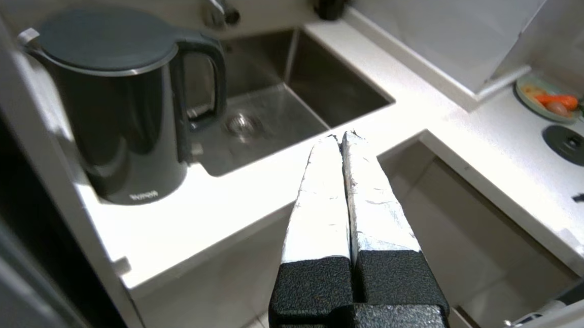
Question: If a grayscale depth render shows close things white and distant things black, which would be whiter, the drain or the handle?
Answer: the handle

Question: In a camera frame with z pointing forward, is the z-offset from the drain to the handle positive or negative?
Answer: negative

Question: If you had to point to where the handle is, would you point right or left of centre?
Answer: left

Question: If you counted objects on each side of the photo's vertical midline, which side's count, left or right, would leave out the kettle?
Answer: right

Question: Which half of the frame is the better place to drop a tool that must not touch the handle, right or left?
Answer: right

